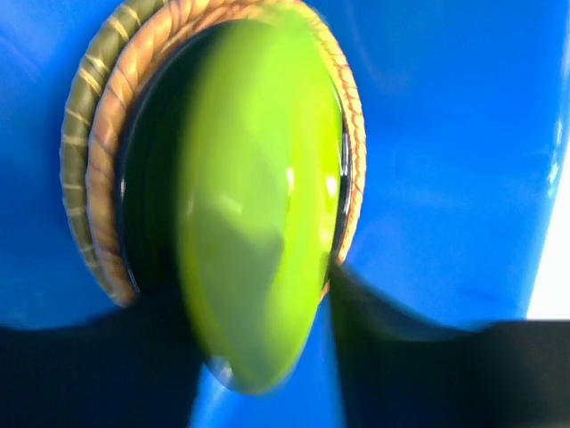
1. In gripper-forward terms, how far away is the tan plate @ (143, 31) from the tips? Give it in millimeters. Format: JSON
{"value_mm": 38}
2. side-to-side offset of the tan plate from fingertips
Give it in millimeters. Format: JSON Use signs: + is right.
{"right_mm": -41}
